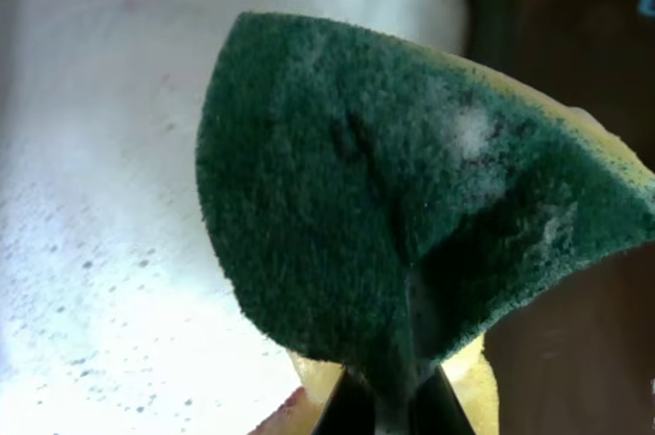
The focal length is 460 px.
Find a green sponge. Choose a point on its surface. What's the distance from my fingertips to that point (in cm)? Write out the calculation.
Where the fingertips would meet: at (392, 372), depth ≈ 9.5 cm
Green sponge: at (413, 189), depth ≈ 7.7 cm
Forward = object depth - fingertip depth = 7.7 - 9.5 = -1.8 cm
Right of the fingertips ≈ 0.4 cm
Down from the fingertips ≈ -3.7 cm
Straight-line distance = sqrt(forward^2 + right^2 + down^2) = sqrt((-1.8)^2 + 0.4^2 + (-3.7)^2) = 4.1 cm
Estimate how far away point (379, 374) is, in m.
0.078
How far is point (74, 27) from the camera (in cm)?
16.2
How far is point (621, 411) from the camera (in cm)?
20.5
